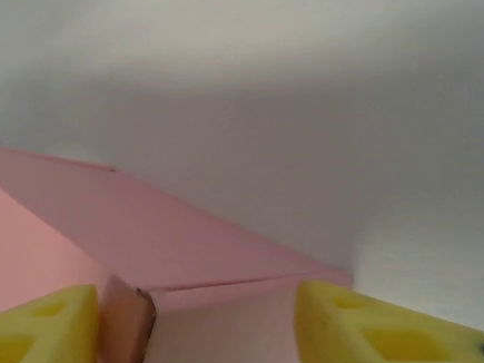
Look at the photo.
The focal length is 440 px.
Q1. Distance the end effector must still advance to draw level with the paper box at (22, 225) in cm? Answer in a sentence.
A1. The remaining forward travel before the fingers are even with the paper box is 3.3 centimeters.

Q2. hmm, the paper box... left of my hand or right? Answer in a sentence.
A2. Relative to the gripper, the paper box is on the left.

